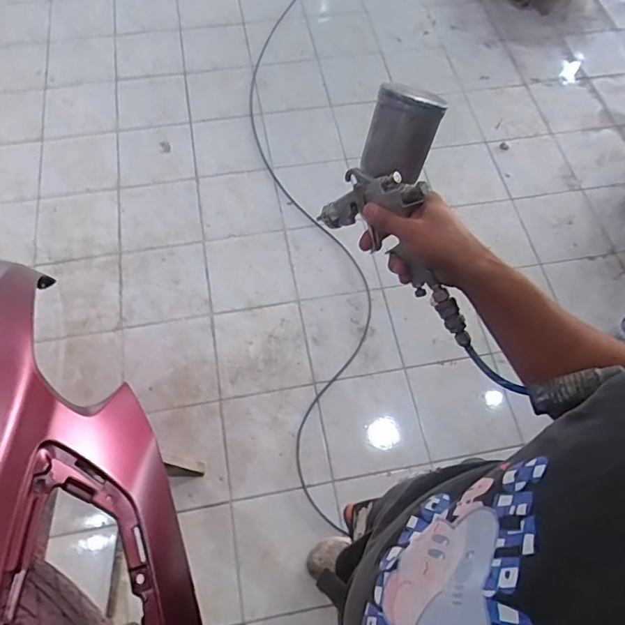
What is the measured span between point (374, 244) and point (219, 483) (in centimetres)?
111.5

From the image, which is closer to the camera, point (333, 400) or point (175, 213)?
point (333, 400)

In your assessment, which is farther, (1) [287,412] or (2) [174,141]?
(2) [174,141]

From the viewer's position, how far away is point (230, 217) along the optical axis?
6.224 ft

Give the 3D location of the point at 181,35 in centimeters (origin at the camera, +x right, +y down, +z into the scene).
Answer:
(-66.5, -140.7, 241.5)

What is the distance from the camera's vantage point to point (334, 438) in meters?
1.520

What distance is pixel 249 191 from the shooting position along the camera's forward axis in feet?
6.438

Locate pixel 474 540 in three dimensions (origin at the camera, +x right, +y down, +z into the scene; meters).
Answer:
(0.107, 0.150, 0.313)

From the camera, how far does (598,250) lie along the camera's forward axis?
6.417 ft

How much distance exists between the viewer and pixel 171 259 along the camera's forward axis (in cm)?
178.5

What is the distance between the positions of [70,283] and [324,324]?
931 mm

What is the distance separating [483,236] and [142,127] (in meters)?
1.554

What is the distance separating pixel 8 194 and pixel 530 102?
2.457 meters

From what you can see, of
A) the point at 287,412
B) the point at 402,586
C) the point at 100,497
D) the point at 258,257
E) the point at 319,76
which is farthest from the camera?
the point at 319,76

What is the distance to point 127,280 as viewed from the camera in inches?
68.51

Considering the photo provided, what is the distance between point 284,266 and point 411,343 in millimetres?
548

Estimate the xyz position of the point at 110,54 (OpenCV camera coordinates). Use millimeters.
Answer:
(-949, -1215, 2231)

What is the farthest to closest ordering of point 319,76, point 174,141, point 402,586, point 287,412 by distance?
point 319,76, point 174,141, point 287,412, point 402,586

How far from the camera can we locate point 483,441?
154.9cm

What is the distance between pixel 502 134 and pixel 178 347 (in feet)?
5.851

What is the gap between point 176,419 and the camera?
1.520m

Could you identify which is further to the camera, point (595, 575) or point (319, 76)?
point (319, 76)

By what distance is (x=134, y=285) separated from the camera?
1.728 m
